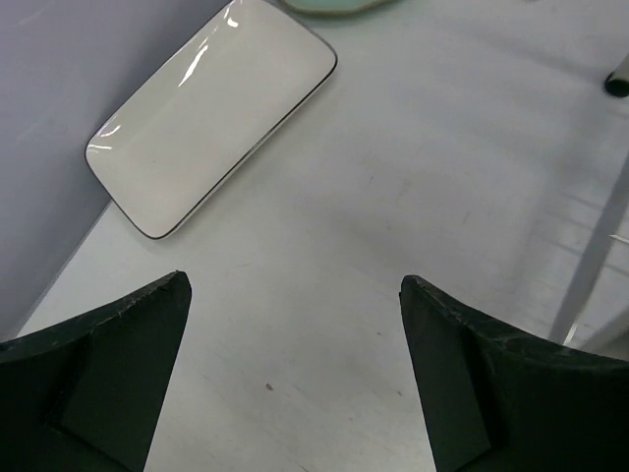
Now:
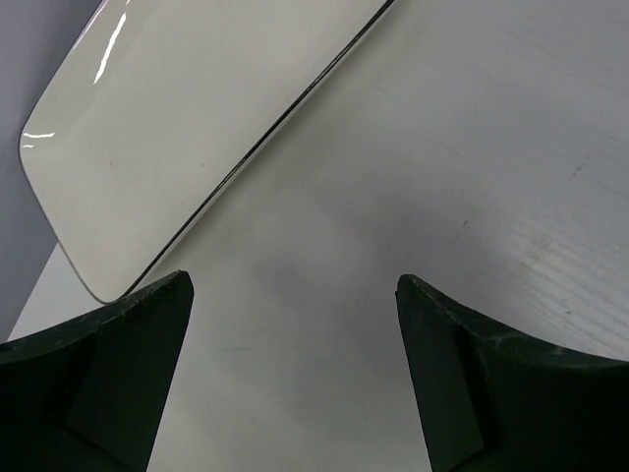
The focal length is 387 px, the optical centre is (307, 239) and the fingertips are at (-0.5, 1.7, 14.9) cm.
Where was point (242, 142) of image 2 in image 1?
[236, 153]
